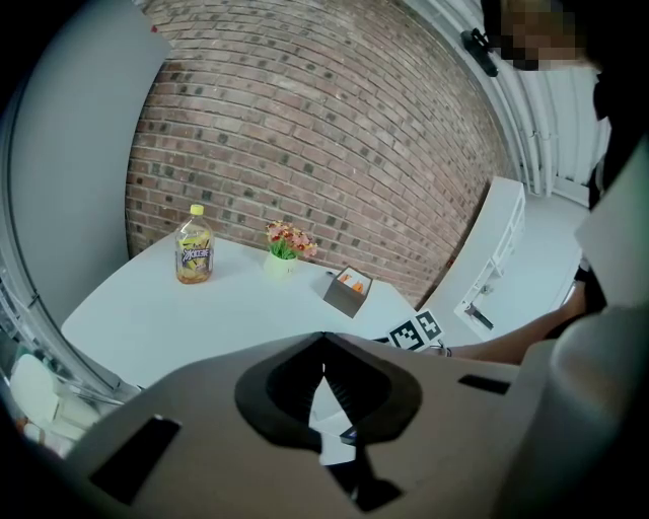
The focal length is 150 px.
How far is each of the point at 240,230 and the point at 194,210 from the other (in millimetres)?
355

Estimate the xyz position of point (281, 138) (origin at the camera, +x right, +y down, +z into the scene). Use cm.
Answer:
(-16.9, -47.6, 50.0)

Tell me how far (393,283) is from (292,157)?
1022 mm

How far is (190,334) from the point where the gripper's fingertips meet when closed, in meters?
0.320

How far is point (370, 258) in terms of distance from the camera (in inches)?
35.24

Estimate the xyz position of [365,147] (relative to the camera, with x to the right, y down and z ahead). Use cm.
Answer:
(18.7, -50.5, 59.1)

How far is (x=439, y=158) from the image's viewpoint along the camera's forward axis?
0.690m

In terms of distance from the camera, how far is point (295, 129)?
49.4cm

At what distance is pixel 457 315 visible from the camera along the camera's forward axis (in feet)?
3.453

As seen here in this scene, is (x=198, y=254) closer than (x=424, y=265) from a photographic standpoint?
Yes

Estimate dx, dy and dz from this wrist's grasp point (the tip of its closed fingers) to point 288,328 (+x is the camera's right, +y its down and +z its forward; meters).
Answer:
(-0.100, 0.127, 0.257)

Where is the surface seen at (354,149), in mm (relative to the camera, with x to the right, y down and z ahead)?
(133, -484, 585)

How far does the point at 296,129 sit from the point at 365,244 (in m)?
0.652

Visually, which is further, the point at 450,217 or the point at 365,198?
the point at 450,217

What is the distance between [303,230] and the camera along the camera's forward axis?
707mm

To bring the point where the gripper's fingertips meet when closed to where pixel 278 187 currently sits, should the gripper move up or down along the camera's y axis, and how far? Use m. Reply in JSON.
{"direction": "up", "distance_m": 0.353}

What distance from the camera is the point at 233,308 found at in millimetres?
344

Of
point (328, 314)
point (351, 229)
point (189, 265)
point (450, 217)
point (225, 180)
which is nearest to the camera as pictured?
point (189, 265)

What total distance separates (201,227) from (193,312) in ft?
0.660

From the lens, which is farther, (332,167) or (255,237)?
(255,237)

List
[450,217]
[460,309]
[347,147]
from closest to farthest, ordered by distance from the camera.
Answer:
[347,147], [450,217], [460,309]

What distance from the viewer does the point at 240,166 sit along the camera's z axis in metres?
0.510

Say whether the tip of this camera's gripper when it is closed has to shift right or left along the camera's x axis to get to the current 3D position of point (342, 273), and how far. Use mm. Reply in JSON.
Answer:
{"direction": "right", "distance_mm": 62}

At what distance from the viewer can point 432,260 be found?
1.085 metres

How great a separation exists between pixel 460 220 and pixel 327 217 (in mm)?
1132

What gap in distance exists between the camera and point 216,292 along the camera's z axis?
0.360m

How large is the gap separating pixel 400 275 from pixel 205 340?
1.133 meters
